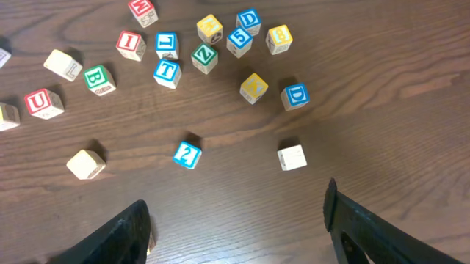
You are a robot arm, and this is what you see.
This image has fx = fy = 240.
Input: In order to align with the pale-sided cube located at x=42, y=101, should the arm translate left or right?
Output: Left
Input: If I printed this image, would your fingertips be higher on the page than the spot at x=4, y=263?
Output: Yes
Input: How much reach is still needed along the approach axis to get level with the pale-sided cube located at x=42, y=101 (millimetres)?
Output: Approximately 245 millimetres
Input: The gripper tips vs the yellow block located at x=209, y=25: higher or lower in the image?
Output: Lower
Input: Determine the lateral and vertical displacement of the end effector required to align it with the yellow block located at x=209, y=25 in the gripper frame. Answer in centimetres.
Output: Left by 3.8 centimetres, up by 6.7 centimetres
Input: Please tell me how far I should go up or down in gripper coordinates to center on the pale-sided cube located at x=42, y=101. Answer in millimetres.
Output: Down by 29 millimetres
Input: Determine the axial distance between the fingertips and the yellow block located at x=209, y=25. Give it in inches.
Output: Approximately 12.9 inches
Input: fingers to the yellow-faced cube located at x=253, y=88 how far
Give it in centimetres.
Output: Approximately 27.6 centimetres
